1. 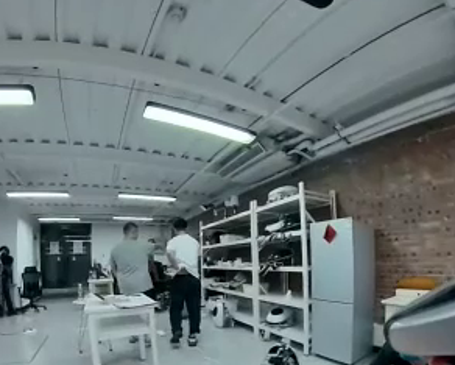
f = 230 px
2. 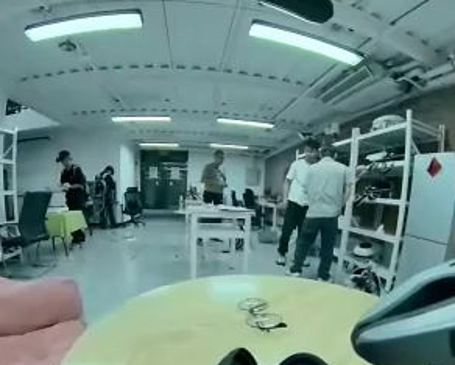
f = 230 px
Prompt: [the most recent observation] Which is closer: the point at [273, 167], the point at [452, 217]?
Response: the point at [452, 217]

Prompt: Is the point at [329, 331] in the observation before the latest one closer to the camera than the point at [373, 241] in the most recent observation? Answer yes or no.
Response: yes

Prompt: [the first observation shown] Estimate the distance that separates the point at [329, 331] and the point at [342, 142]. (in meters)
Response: approx. 2.21 metres

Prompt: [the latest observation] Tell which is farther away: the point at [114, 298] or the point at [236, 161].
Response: the point at [236, 161]

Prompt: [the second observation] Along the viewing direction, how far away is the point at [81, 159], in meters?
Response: approx. 5.48 metres

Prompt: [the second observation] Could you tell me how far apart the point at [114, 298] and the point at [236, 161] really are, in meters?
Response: approx. 4.66 metres

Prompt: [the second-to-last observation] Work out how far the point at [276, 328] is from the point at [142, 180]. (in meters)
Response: approx. 3.97 metres

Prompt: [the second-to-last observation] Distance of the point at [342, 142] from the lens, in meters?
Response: approx. 2.75 metres

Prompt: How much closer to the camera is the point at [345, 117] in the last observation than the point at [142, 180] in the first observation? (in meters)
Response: 0.70 metres

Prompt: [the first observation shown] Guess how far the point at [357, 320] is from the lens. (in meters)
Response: approx. 1.86 metres

